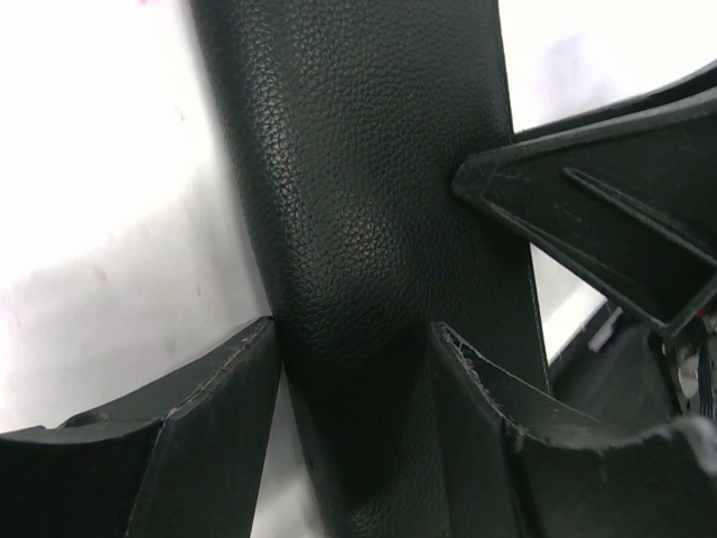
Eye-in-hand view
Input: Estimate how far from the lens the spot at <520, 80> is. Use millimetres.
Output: Looks like 217mm.
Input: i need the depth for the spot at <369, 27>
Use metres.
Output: I'd estimate 0.144m.
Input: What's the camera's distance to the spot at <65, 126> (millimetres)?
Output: It's about 123mm away.
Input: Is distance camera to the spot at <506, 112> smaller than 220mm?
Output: Yes
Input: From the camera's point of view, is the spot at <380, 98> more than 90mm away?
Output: Yes
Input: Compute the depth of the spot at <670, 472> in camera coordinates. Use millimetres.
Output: That's 33mm.
